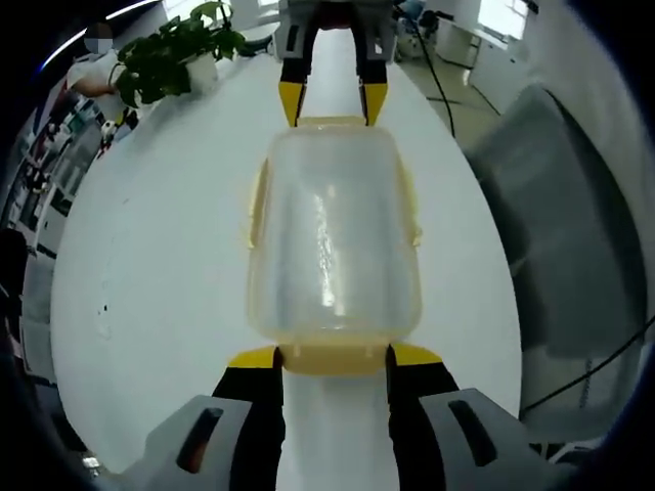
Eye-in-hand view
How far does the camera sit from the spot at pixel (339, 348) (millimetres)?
113 millimetres.

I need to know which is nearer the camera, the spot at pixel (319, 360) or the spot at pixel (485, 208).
The spot at pixel (319, 360).

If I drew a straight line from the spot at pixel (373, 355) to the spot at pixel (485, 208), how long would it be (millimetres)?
240 millimetres.

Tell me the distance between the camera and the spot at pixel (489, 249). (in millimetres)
209 millimetres.

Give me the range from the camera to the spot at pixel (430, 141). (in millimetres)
274 millimetres.

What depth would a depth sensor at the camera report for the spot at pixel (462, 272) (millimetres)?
202 millimetres.

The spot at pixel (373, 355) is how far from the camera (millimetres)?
112 millimetres.

